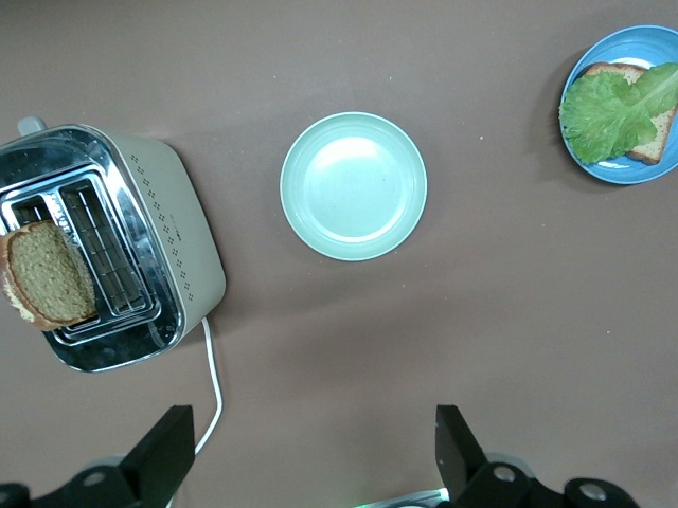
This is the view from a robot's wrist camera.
Would the lettuce have a smaller row number than the toaster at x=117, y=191 in an image array where row 0 is the top?
Answer:
yes
Sweeping the lettuce away from the toaster means moving it which way in the image, right or left?
Answer:
right
Would a gripper entering from the left border of the photo reach the toaster sooner than one entering from the right border?
Answer:
yes
Assuming grippers parked at each side edge of the image and the closer one picks things up, will the left gripper pick up the lettuce?
Answer:
no
If you read the image row by row starting at the bottom edge, which of the toaster or the lettuce comes up first?
Answer:
the toaster
